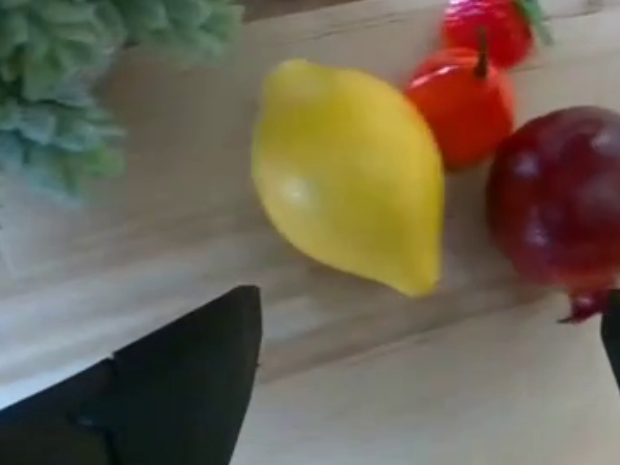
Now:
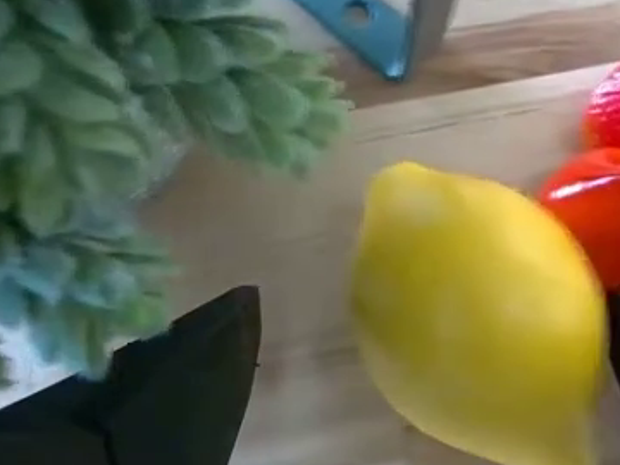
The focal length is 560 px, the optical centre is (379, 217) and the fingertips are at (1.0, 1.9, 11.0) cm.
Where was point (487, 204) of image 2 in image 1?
[353, 88]
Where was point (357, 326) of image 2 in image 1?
[261, 187]
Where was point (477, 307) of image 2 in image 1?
[347, 163]
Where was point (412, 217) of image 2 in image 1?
[297, 101]
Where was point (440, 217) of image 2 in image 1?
[318, 99]
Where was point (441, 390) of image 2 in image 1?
[326, 226]
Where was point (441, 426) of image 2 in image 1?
[329, 255]
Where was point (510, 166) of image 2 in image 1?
[383, 64]
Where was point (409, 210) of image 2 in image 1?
[294, 95]
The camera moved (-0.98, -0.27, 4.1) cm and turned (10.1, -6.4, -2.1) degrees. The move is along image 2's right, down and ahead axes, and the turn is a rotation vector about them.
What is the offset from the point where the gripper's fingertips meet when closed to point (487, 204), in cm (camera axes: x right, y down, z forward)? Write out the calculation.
Same point in image 1: (353, 88)
Lens distortion: small
Corrected for the turn = (353, 88) rotated by (-10.1, 6.4, 2.1) degrees = (418, 189)
Shift in x = 418 - 487 = -69 px
Pixels from centre = 418 - 379 = 39 px
Depth = (focal length · move right - pixels from centre · move ahead) / shift = (560 · (-0.98) - 39 · 4.1) / (-69) = (-548.8 - 159.9) / (-69) = -708.7 / (-69) = 10.3 cm
Right of the camera = (x - centre x) · depth / focal length = (487 - 379) · 10.3 / 560 = 2.0 cm
Down from the camera = (y - centre y) · depth / focal length = (204 - 217) · 10.3 / 560 = -0.2 cm
From the fingertips = (right, down, depth) - fingertips = (2.0, -0.2, 10.3) - (1.0, 1.9, 11.0) = (1.0, -2.1, -0.7) cm
If I closed now, would that point be between the fingertips? no
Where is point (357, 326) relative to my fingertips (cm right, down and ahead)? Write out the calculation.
Same point in image 1: (261, 187)
Lens distortion: small
Corrected for the turn = (261, 187) rotated by (-10.1, 6.4, 2.1) degrees = (324, 283)
Shift in y = 283 - 326 = -43 px
Pixels from centre = 283 - 217 = 66 px
Depth = (focal length · move down - pixels from centre · move ahead) / shift = (560 · (-0.27) - 66 · 4.1) / (-43) = (-151.2 - 270.6) / (-43) = -421.8 / (-43) = 9.8 cm
Right of the camera = (x - centre x) · depth / focal length = (357 - 379) · 9.8 / 560 = -0.4 cm
Down from the camera = (y - centre y) · depth / focal length = (326 - 217) · 9.8 / 560 = 1.9 cm
From the fingertips = (right, down, depth) - fingertips = (-0.4, 1.9, 9.8) - (1.0, 1.9, 11.0) = (-1.4, 0.0, -1.2) cm
If I closed now, would that point be between the fingertips? yes
